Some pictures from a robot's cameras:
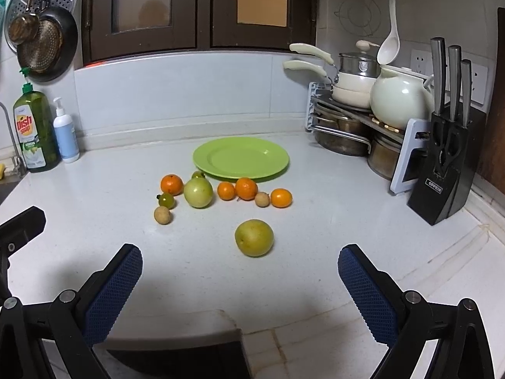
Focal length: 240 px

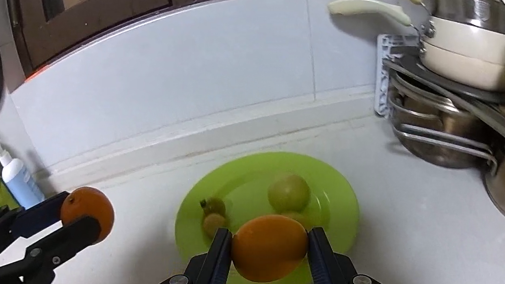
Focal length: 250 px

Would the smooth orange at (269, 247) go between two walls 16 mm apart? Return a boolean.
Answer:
false
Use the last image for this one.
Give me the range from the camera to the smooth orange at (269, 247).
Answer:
It's about 104 mm away.
